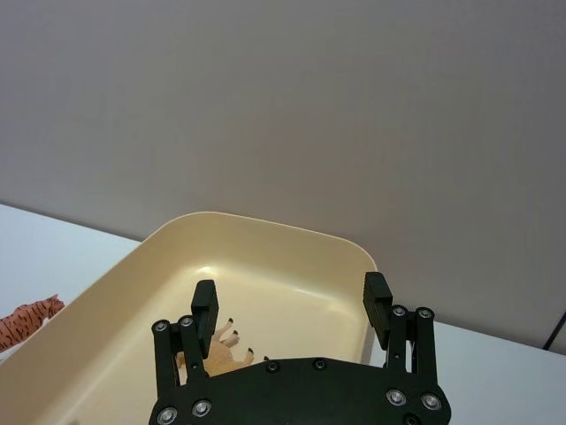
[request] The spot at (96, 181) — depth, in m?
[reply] 0.480 m
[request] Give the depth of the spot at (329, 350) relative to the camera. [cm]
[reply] 35.6 cm
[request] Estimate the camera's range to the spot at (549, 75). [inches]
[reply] 9.8 in
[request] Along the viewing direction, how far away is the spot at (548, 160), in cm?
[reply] 27.7 cm
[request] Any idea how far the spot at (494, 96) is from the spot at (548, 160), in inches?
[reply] 2.7 in
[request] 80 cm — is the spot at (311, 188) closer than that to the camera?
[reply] yes
